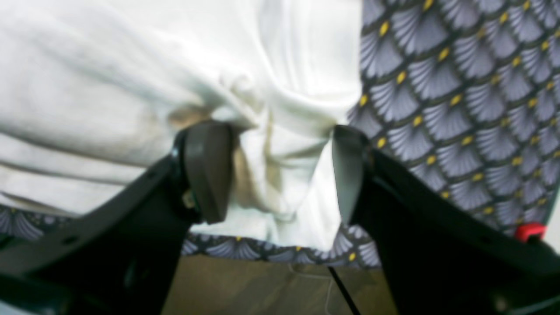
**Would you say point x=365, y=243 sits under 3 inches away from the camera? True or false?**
false

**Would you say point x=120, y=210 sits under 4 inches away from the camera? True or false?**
true

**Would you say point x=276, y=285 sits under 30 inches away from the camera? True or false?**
false

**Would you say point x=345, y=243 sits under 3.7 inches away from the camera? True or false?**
false

